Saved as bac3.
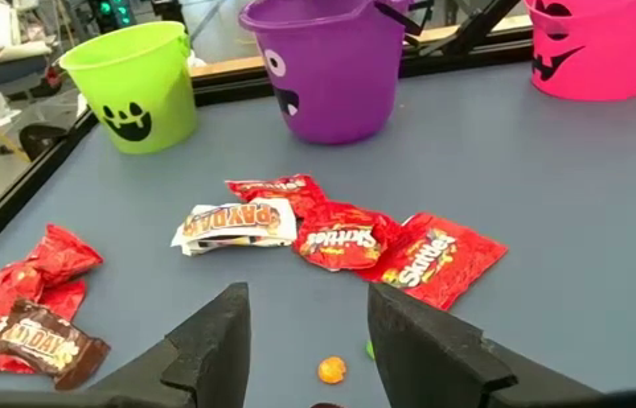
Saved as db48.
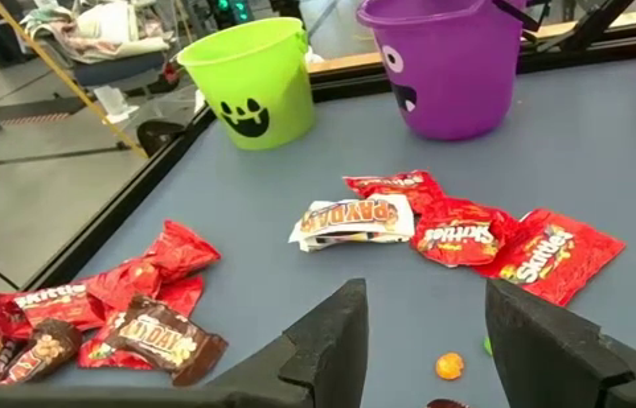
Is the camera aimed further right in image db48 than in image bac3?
no

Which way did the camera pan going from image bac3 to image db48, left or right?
left

